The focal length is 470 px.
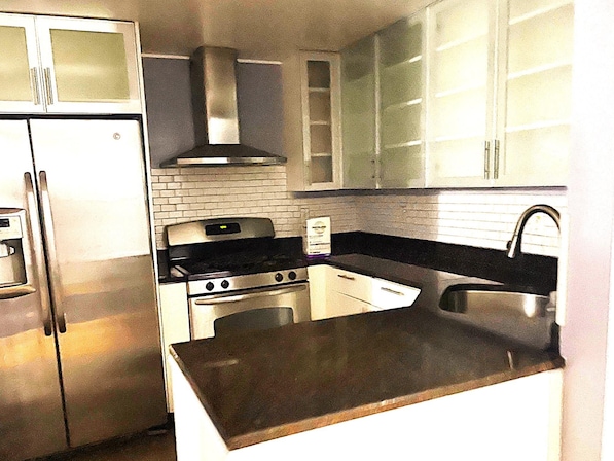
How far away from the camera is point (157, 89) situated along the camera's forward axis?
10.7 ft

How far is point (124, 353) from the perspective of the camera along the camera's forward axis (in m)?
2.65

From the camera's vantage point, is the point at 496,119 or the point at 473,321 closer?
the point at 473,321

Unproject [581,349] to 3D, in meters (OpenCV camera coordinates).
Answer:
(0.69, 0.30, 1.19)

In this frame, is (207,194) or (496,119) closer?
(496,119)

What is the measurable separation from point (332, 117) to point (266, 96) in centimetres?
56

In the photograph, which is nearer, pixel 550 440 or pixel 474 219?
pixel 550 440

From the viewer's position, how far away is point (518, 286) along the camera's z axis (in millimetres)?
2119

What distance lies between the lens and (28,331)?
243 cm

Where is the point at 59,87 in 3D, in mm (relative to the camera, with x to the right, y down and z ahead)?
(-1281, -736, 2426)

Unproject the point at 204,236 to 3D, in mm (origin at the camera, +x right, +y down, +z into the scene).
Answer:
(-741, 41, 3389)

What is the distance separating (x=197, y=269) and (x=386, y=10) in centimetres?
189

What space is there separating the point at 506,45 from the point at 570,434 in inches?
65.2

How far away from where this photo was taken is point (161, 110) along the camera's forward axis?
330 cm

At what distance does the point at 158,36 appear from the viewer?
2.87 metres

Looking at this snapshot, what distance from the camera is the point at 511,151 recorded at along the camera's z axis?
2.17m

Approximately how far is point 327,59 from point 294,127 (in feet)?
1.77

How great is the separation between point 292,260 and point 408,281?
3.19 feet

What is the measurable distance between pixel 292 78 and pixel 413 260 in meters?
1.59

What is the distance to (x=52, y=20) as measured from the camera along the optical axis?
2.40 meters

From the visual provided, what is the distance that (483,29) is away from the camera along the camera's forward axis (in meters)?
2.24

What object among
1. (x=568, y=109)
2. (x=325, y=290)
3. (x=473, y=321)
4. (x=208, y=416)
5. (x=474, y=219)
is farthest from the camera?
(x=325, y=290)

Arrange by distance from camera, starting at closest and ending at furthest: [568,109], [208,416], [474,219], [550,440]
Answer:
[208,416] → [550,440] → [568,109] → [474,219]
